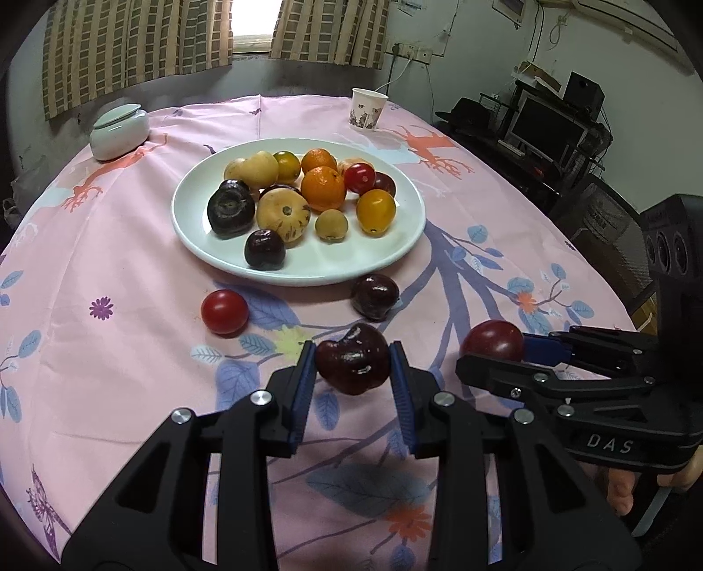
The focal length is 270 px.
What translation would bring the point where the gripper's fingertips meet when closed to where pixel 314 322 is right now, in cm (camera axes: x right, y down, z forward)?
(-2.6, -0.4, 6.2)

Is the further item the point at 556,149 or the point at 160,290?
the point at 556,149

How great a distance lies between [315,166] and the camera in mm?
274

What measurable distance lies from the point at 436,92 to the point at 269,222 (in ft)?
4.65

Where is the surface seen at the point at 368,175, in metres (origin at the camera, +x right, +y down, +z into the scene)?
(0.016, -0.098, 0.241)

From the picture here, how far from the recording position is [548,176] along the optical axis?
825 millimetres

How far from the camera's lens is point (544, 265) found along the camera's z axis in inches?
11.29

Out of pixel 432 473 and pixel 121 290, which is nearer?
pixel 432 473

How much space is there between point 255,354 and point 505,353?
0.500ft

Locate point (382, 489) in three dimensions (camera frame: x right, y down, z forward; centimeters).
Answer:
(1.8, 12.0, 11.9)

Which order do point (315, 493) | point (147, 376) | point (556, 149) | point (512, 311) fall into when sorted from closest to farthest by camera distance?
point (315, 493) → point (147, 376) → point (512, 311) → point (556, 149)

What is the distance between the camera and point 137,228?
21.9 centimetres

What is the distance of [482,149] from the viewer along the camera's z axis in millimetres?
1028

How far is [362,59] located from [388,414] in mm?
1180

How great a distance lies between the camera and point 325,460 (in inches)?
5.02

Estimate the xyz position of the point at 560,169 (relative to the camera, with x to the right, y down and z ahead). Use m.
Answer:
(0.890, -0.467, 0.821)

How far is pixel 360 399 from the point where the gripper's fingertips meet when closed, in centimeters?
4.9

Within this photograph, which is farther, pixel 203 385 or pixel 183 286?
pixel 183 286

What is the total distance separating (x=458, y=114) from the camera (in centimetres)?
109.0

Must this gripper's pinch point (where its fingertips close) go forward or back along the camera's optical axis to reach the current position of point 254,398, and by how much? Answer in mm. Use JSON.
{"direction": "back", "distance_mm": 53}

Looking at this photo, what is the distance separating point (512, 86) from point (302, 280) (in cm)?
174.0

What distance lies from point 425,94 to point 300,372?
1.49 meters

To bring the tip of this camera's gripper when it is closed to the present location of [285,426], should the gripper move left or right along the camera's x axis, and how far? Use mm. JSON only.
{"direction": "left", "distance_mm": 20}

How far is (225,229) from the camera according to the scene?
21.4 centimetres

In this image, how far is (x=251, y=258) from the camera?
193 mm

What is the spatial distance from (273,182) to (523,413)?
264 mm

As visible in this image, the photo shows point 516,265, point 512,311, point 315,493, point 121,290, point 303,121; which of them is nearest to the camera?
point 315,493
